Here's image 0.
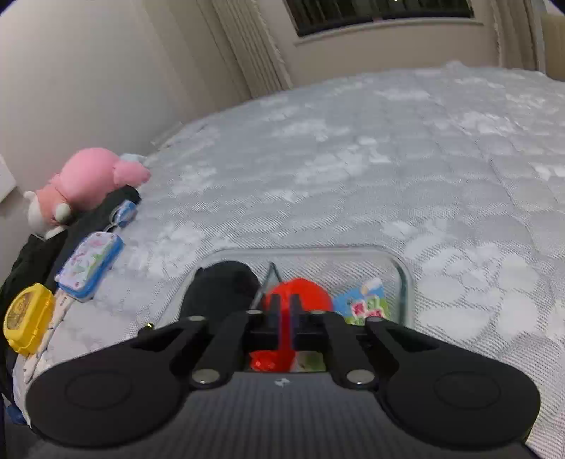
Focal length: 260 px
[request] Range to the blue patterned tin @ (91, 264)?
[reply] 38.3cm
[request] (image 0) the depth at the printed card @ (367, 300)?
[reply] 17.9cm
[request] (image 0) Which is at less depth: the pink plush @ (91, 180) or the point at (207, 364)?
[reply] the point at (207, 364)
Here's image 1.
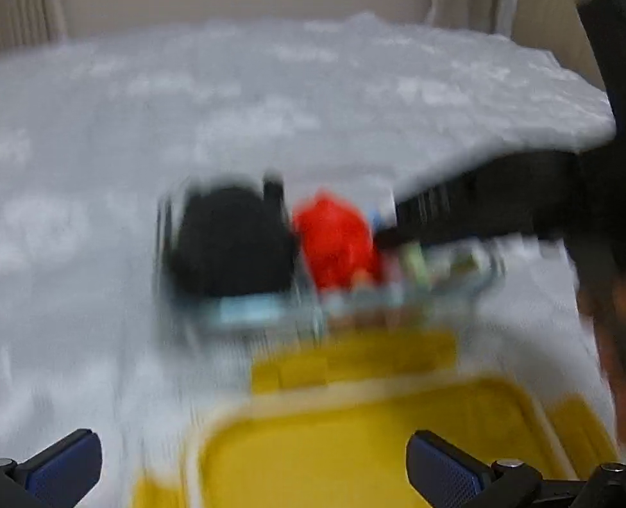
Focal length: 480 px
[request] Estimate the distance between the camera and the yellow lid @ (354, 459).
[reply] 20.7cm
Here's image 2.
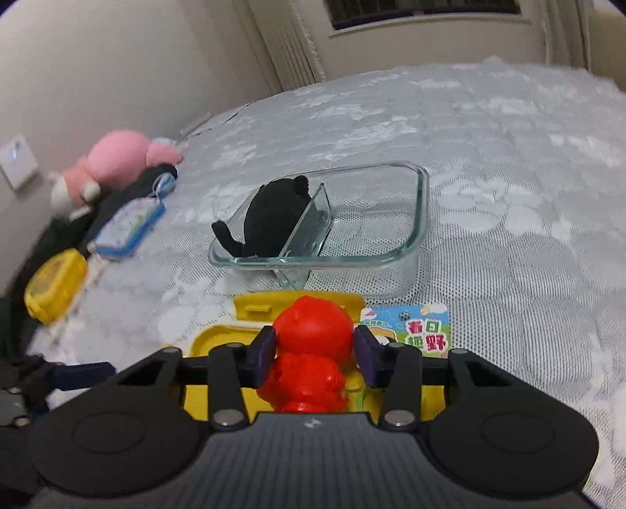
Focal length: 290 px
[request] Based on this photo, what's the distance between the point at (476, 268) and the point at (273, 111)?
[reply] 90.6cm
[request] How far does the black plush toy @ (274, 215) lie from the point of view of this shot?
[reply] 26.2cm
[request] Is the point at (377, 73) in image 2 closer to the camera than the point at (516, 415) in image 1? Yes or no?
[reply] no
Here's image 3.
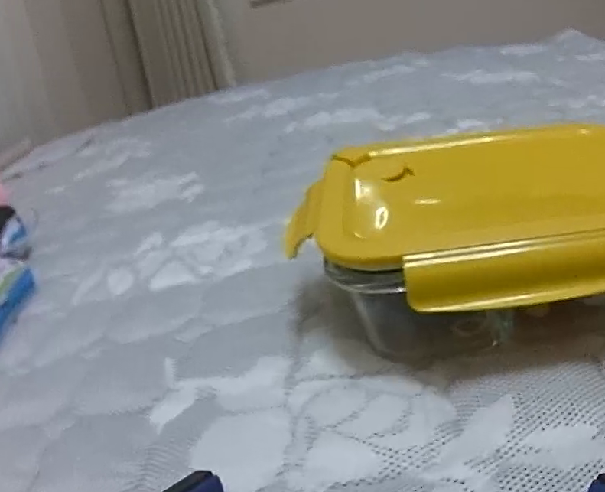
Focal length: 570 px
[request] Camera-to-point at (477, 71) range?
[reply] 95.7cm
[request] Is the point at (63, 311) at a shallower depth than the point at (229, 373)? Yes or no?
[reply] no
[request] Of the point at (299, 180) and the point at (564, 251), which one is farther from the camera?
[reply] the point at (299, 180)
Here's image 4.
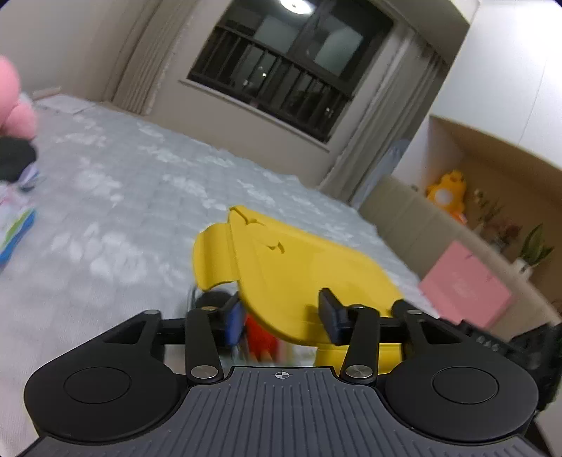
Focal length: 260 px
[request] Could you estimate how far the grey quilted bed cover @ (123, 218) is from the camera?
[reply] 44.6cm
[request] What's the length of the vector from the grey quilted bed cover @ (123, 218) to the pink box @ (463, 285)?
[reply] 106.2cm
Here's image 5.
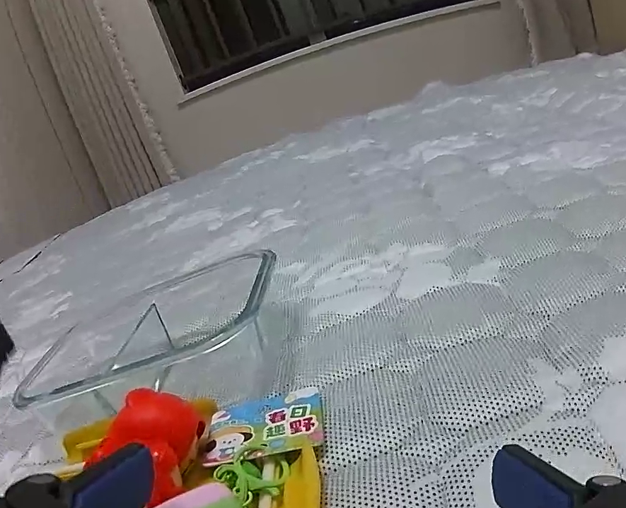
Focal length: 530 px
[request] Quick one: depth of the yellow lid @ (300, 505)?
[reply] 19.7cm
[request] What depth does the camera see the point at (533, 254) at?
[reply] 35.0cm
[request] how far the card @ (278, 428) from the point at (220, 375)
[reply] 6.0cm
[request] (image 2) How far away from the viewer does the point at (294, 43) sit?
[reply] 159.6cm
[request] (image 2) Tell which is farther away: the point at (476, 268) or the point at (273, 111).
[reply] the point at (273, 111)
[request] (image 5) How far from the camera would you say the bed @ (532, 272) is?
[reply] 33.0cm
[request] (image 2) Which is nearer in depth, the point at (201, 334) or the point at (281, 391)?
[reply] the point at (281, 391)
